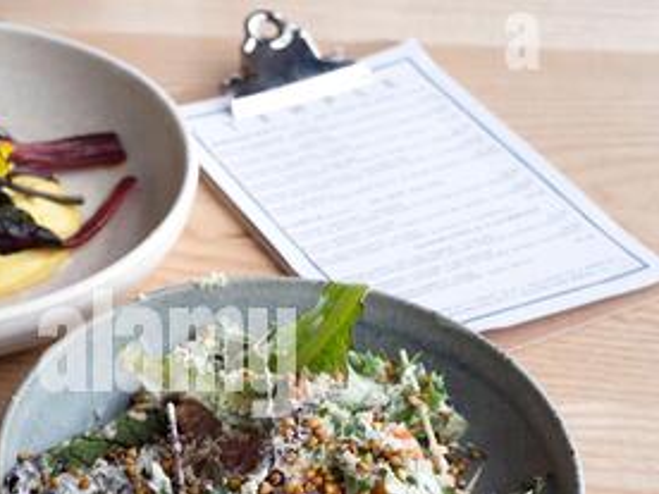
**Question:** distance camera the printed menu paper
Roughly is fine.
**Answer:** 90cm

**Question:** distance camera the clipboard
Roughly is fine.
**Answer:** 93cm

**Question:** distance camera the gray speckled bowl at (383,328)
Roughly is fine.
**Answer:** 78cm

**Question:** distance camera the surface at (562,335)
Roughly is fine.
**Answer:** 83cm

